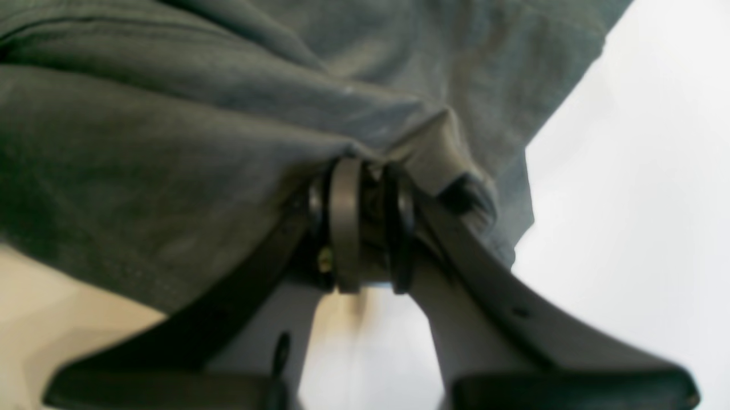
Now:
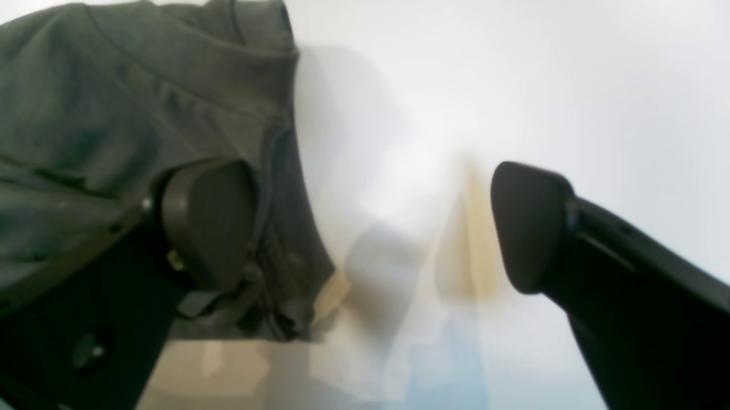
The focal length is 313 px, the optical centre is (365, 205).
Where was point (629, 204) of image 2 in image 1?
[684, 231]
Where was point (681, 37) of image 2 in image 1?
out of view
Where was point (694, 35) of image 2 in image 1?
out of view
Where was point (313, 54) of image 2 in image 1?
out of view
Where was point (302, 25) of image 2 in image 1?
out of view
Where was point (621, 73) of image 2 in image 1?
[708, 107]
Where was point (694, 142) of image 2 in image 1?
out of view
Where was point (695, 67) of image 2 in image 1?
out of view
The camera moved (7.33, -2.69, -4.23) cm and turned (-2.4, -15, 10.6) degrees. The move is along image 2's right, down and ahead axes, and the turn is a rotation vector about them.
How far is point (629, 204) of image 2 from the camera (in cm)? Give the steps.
Match in image 1: (684, 231)
Lens distortion: small
With the camera's turn undone = (684, 231) rotated by (2.4, 15, -10.6) degrees = (917, 132)
Disparity in x = 917 - 629 = 288 px
Pixels from centre = 917 - 365 = 552 px
Depth = (focal length × move right - pixels from centre × move ahead) / disparity = (313 × 7.33 - 552 × (-4.23)) / 288 = (2294.29 - (-2334.96)) / 288 = 4629.25 / 288 = 16.1 cm
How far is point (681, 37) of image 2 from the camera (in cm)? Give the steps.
Match in image 1: out of view, so can't triangulate
Estimated depth ≈ 14.1 cm
